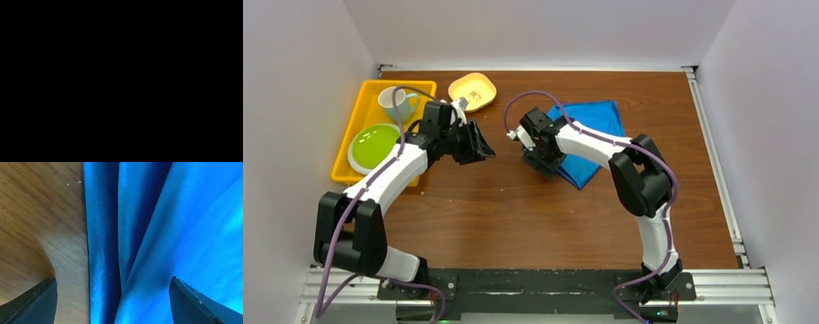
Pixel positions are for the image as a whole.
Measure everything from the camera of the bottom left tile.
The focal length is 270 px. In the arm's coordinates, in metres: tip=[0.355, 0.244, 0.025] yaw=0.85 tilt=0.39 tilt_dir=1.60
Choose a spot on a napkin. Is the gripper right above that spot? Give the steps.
Napkin: pixel (220, 219)
Going straight down, the gripper lands at: (110, 279)
Offset right in the image ≈ 0.064 m
Offset up in the image ≈ 0.028 m
Image right, in the arm's axes = (cos(yaw), sin(yaw)) = (cos(0.85), sin(0.85)) = (0.660, 0.751)
Image up, in the arm's axes = (-sin(yaw), cos(yaw)) = (-0.751, 0.660)
Move = offset right × image right + offset up × image up = 0.064 × (0.660, 0.751) + 0.028 × (-0.751, 0.660) = (0.021, 0.067) m
Goal = tip + move = (0.355, 0.244) + (0.021, 0.067) = (0.376, 0.311) m
Distance to move = √(0.021² + 0.067²) = 0.070 m
Lined up (within 0.02 m)? 0.070 ≥ 0.02, so no
